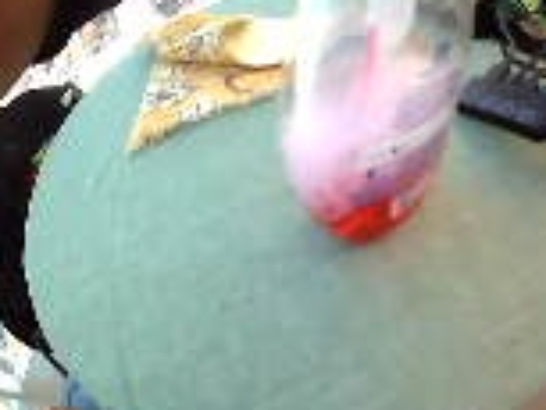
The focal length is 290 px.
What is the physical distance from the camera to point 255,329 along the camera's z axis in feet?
0.527

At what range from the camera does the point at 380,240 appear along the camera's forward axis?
17.2 centimetres

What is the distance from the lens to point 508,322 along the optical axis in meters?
0.122

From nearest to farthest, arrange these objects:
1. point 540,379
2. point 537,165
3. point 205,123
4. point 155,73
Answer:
point 540,379 < point 537,165 < point 205,123 < point 155,73

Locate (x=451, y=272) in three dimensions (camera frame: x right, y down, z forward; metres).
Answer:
(0.106, 0.040, 0.149)

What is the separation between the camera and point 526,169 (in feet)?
0.572

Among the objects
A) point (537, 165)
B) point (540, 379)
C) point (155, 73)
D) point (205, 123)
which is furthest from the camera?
point (155, 73)

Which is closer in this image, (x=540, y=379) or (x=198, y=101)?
(x=540, y=379)

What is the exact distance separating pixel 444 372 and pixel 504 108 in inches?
8.98

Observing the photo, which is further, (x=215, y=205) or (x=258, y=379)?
(x=215, y=205)

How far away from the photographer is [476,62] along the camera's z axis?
285mm

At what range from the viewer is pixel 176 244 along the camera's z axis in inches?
8.11

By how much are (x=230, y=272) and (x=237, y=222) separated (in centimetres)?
3.6

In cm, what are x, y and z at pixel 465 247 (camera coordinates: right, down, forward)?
(12.0, 2.5, 15.5)

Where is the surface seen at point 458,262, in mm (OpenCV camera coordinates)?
(112, 34, 151)

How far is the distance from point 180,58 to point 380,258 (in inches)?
14.24

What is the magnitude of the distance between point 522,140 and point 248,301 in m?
0.265

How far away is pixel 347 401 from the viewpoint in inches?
4.99

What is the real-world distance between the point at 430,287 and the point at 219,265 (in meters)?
0.133

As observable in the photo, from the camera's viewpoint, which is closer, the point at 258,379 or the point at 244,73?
the point at 258,379

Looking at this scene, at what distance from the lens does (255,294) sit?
17.3 cm

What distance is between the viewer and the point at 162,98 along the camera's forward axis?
31.7 cm
